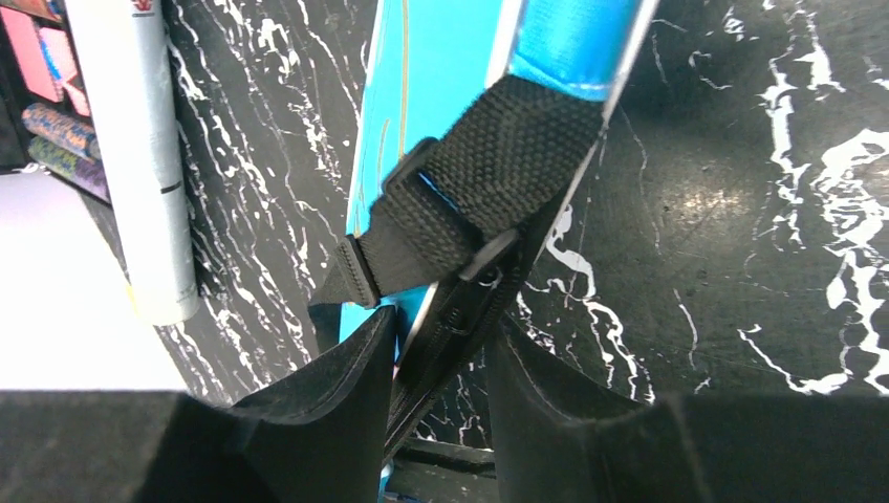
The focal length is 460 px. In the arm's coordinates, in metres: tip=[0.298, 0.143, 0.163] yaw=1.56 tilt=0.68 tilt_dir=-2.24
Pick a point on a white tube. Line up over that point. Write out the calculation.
White tube: pixel (115, 26)
Going straight down, the gripper lands at: (583, 192)
Gap right in the picture ≈ -0.377 m
Gap up in the picture ≈ 0.086 m
Picture right, in the arm's axes = (cos(yaw), sin(yaw)) = (cos(1.56), sin(1.56)) = (0.011, 1.000)
Picture up, in the arm's axes = (-sin(yaw), cos(yaw)) = (-1.000, 0.011)
Move = gap right · picture right + gap up · picture up = -0.377 · (0.011, 1.000) + 0.086 · (-1.000, 0.011) = (-0.090, -0.376) m
Goal = tip + move = (0.298, 0.143) + (-0.090, -0.376) = (0.208, -0.233) m
Distance to move = √((-0.090)² + (-0.376)²) = 0.387 m
Lined up to begin with (within 0.02 m)? 0.387 ≥ 0.02, so no
